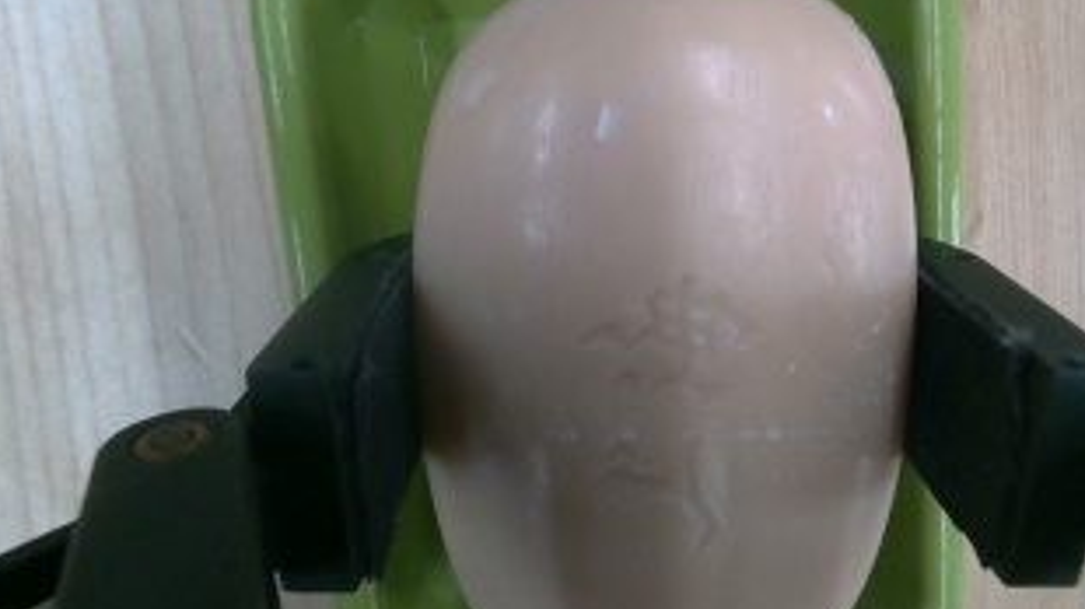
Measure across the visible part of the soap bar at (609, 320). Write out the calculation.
Actual size: about 5.7 cm
Edges: (418, 320), (911, 320)
Size in the image = 911 - 418 = 493 px
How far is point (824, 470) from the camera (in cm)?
8.4
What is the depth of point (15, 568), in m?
0.060
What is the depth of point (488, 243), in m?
0.080
